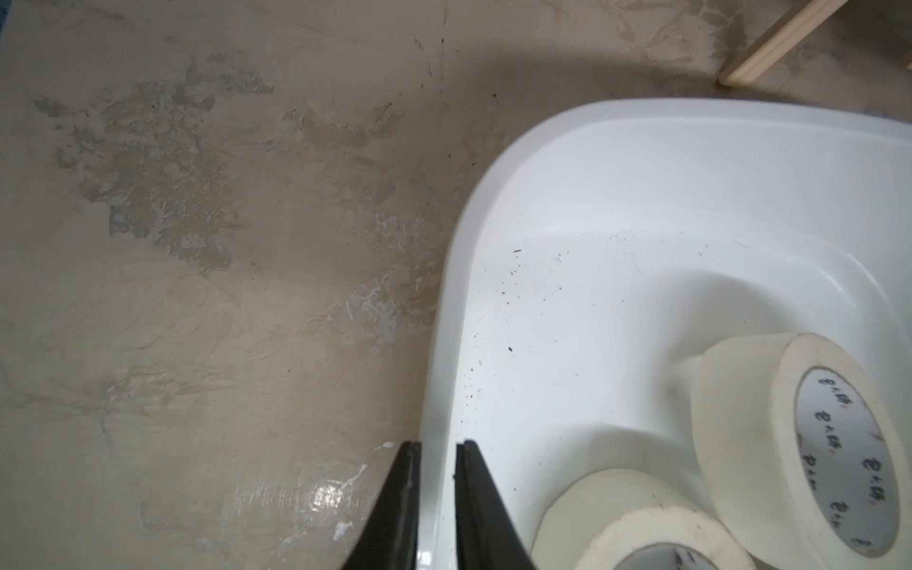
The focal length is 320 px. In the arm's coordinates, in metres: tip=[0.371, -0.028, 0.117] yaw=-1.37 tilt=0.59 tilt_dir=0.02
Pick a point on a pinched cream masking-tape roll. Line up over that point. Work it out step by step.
Pinched cream masking-tape roll: at (796, 440)
Going straight down, the gripper lands at: (423, 385)
Offset right in the picture ≈ 0.164 m
Offset up in the picture ≈ -0.014 m
Picture right, in the arm's axes = (cos(yaw), sin(yaw)) = (cos(-1.37), sin(-1.37)) = (0.199, -0.980)
Picture up, in the arm's axes = (-sin(yaw), cos(yaw)) = (0.980, 0.199)
Move = offset right × picture right + offset up × picture up = 0.164 × (0.199, -0.980) + (-0.014) × (0.980, 0.199) = (0.019, -0.164) m
Goal = tip + move = (0.371, -0.028) + (0.019, -0.164) = (0.390, -0.192) m
Length of the move = √(0.019² + (-0.164)²) = 0.165 m
Lined up before moving (within 0.02 m)? 0.165 ≥ 0.02, so no
